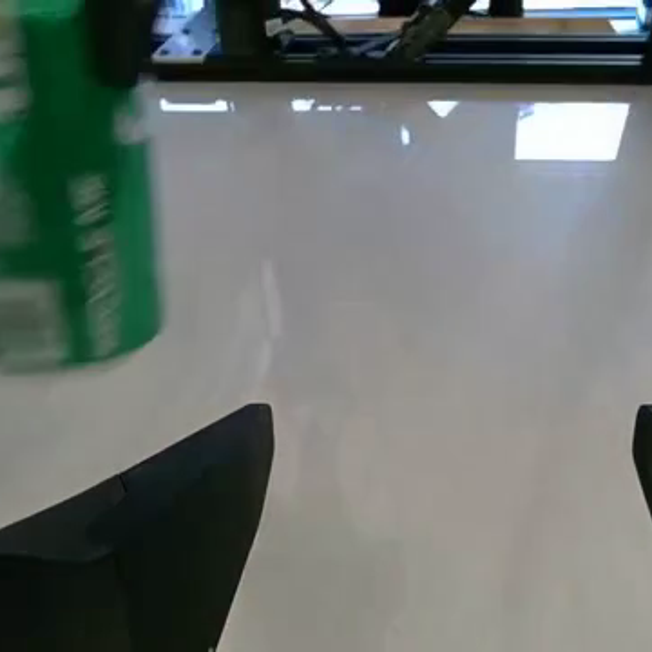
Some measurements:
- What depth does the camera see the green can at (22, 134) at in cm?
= 15.1
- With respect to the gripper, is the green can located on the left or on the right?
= left
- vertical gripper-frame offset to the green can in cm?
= up by 5.2
